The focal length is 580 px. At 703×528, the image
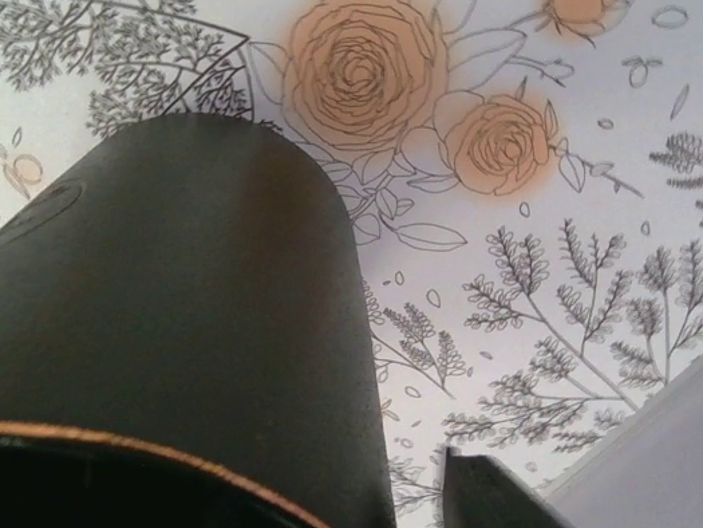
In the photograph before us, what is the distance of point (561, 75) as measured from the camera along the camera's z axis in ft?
0.482

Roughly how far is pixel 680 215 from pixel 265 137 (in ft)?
0.394

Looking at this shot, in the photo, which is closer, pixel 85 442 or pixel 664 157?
pixel 85 442

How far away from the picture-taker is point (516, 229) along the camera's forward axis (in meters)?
0.167

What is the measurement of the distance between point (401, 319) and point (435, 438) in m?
0.053

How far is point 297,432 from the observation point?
0.063m

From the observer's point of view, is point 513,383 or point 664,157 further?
point 513,383

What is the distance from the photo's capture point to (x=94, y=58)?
13.8 centimetres

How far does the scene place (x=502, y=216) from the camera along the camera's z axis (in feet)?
0.539

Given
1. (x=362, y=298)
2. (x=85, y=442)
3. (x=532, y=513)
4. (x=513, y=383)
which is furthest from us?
(x=513, y=383)

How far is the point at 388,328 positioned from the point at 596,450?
111 mm

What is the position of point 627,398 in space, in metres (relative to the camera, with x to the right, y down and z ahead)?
(0.096, 0.047, 0.200)

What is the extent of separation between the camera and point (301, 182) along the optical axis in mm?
131

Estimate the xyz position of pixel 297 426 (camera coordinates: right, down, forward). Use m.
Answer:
(-0.006, 0.018, 0.064)

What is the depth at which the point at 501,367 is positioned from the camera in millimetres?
190

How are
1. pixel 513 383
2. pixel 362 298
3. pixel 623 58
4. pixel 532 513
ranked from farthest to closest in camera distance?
pixel 513 383
pixel 623 58
pixel 362 298
pixel 532 513

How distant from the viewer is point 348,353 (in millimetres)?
89

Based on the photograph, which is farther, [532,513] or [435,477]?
[435,477]

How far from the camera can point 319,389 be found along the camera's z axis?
7.3 cm

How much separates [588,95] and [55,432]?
0.145 meters

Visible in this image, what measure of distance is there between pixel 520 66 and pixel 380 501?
0.376ft

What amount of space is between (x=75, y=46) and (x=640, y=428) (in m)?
0.240

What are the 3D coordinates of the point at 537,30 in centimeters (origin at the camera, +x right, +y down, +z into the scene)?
(4.5, -5.6, 14.1)
